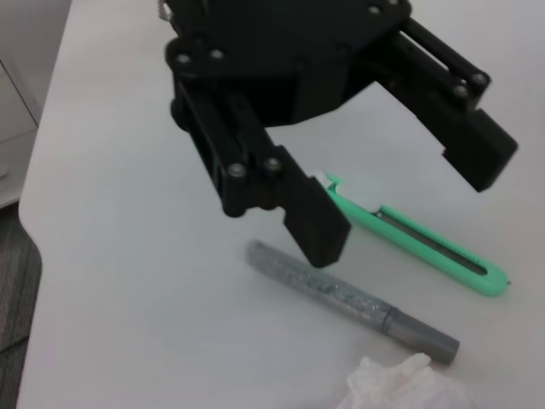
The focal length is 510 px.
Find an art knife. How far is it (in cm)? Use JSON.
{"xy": [418, 243], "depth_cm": 27.5}
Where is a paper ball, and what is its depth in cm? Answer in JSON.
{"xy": [400, 388], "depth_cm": 22.9}
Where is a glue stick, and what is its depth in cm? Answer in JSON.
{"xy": [349, 298], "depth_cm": 24.9}
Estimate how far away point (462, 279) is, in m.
0.26
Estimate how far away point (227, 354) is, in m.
0.25
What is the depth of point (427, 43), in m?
0.19
